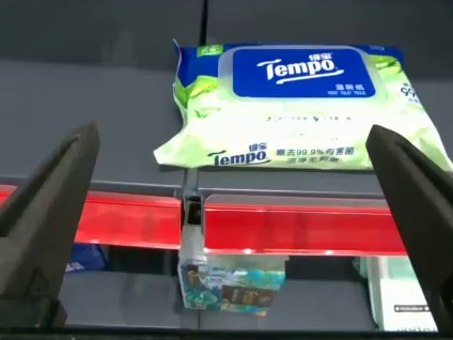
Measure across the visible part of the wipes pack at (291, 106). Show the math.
Actual size ≈ 16.8 cm
Opposite edges: (177, 105), (423, 109)
Size in the image = √((423 - 177)² + (109 - 105)²) = 246 px
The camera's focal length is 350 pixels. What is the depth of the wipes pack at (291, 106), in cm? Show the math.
Distance = focal length × actual size / size in the image = 350 × 16.8 / 246 = 23.9 cm
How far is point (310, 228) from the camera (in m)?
0.24
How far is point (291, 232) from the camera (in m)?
0.25
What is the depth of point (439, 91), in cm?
31.5
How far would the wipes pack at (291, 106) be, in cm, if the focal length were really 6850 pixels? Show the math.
Distance = focal length × actual size / size in the image = 6850 × 16.8 / 246 = 467.8 cm
